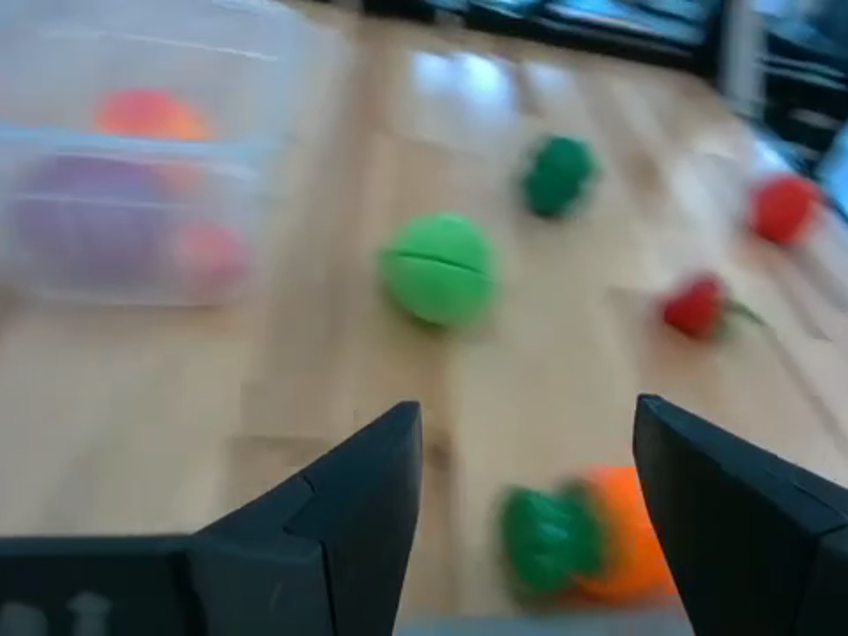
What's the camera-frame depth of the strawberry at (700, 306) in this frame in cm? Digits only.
29.3
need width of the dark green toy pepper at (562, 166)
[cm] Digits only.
3.7
